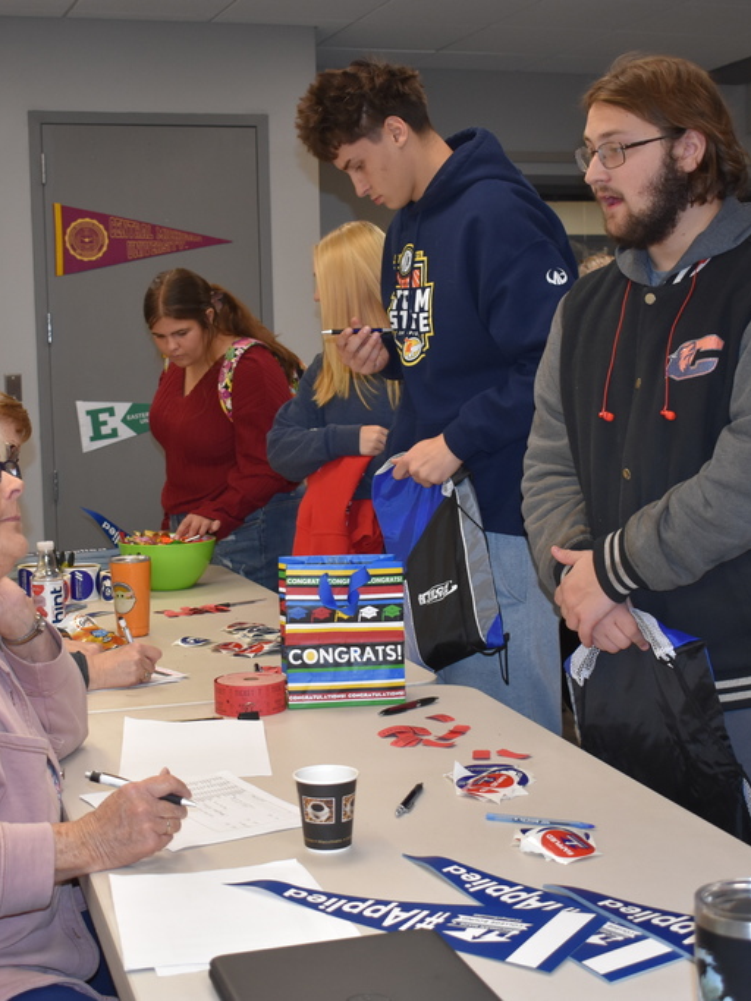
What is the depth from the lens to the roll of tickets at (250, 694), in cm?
259.8
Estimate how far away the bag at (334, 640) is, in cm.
263.0
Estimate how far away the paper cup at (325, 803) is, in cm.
187.0
